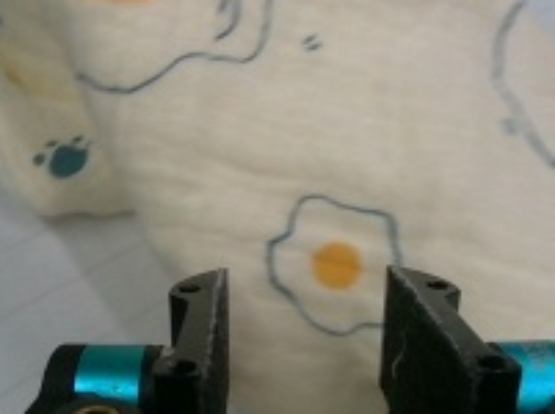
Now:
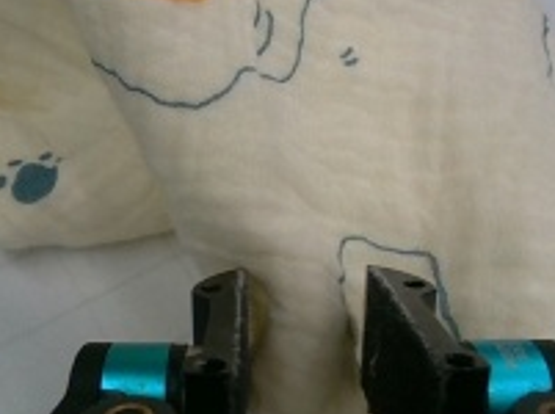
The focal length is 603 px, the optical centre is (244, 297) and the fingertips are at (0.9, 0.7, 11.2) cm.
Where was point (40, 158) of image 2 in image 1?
[73, 140]
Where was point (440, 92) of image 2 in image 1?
[396, 85]
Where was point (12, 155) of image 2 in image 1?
[49, 137]
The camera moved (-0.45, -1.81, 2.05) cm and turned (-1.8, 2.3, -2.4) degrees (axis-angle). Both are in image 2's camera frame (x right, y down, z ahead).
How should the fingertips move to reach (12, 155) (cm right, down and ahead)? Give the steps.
Match in image 1: (49, 137)
Lens distortion: small
Corrected for the turn = (49, 137) rotated by (1.8, -2.3, 2.4) degrees = (27, 105)
Disparity in y = 105 - 155 = -50 px
Pixels from centre = 105 - 297 = -192 px
Depth = (focal length * move down - pixels from centre * move ahead) / disparity = (603 * (-1.81) - (-192) * 2.05) / (-50) = (-1091.43 - (-393.6)) / (-50) = -697.83 / (-50) = 14.0 cm
Right of the camera = (x - centre x) * depth / focal length = (12 - 244) * 14.0 / 603 = -5.4 cm
Down from the camera = (y - centre y) * depth / focal length = (155 - 297) * 14.0 / 603 = -3.3 cm
Offset = (right, down, depth) - fingertips = (-5.4, -3.3, 14.0) - (0.9, 0.7, 11.2) = (-6.3, -4.0, 2.8) cm
Between the fingers? no
